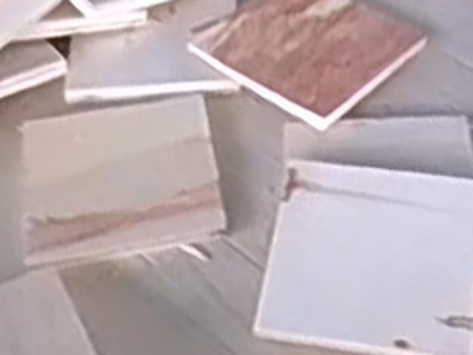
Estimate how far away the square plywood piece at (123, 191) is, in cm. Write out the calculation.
Opposite edges: (22, 198), (218, 170)
True size ≈ 9.7 cm
Size in the image = sqrt((218 - 22)^2 + (198 - 170)^2) = 198 px
Focal length ≈ 1110 px
Depth = focal length * true size / size in the image = 1110 * 9.7 / 198 = 54.4 cm
